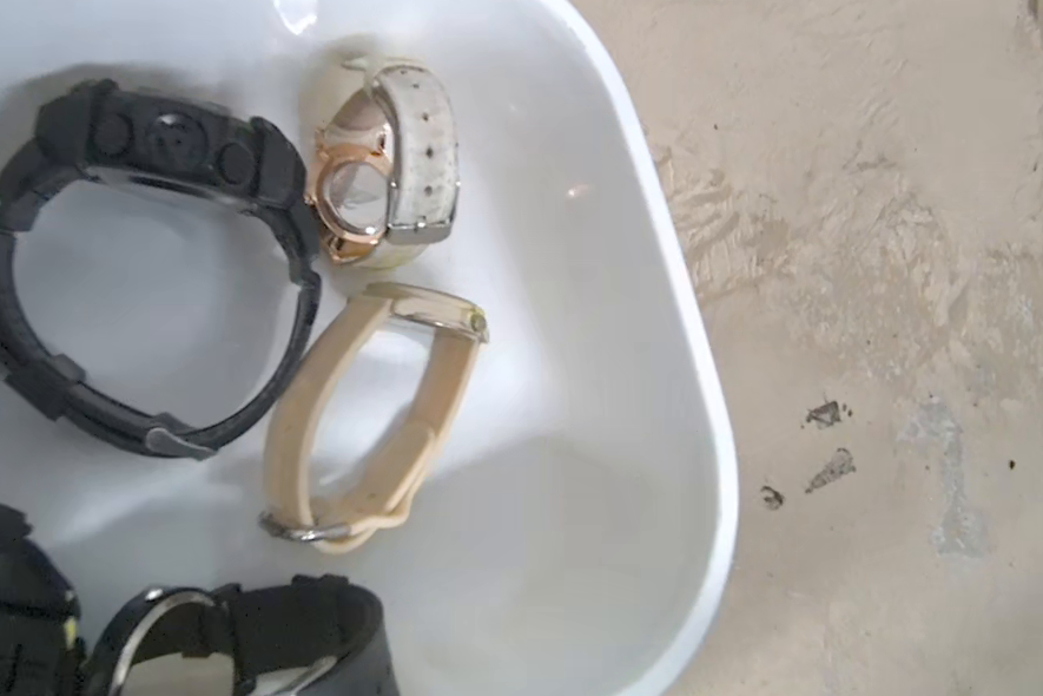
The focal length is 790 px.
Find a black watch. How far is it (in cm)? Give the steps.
Position in the image: (107, 131)
Opposite edges: (104, 441), (189, 102)
Apparent size = √((189 - 104)² + (441 - 102)²) = 349 px
Real size ≈ 7.0 cm
Distance from the camera = focal length · real size / apparent size = 790 · 7.0 / 349 = 15.8 cm
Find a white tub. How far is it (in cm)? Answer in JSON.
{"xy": [547, 579], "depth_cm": 21.5}
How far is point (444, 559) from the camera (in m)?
0.213
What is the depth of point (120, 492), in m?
0.187
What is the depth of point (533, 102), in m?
0.210
